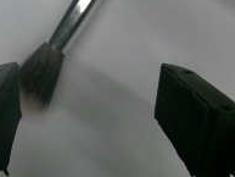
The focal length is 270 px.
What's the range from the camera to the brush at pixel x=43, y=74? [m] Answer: 0.123 meters
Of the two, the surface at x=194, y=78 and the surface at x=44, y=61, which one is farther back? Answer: the surface at x=44, y=61
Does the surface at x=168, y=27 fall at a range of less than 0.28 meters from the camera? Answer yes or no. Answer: yes
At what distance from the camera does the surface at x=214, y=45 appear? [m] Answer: 0.141 meters
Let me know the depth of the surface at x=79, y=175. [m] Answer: 0.141 meters
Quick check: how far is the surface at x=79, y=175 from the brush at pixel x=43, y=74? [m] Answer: 0.057 meters
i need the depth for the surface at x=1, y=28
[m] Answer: 0.124 meters
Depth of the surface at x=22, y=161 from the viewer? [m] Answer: 0.135 meters
